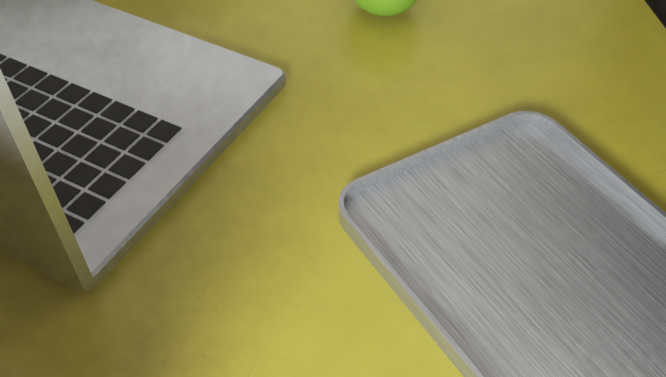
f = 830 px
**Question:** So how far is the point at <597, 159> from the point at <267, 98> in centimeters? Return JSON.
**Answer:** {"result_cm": 22.2}

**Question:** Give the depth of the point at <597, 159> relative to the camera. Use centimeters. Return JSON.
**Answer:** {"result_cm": 52.7}

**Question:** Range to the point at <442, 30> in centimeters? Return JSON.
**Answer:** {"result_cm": 64.3}

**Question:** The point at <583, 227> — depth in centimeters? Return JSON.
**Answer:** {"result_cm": 49.8}

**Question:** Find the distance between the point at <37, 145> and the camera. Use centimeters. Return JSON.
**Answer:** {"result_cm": 52.4}

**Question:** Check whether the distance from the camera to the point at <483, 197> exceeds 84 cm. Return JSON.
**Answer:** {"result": false}

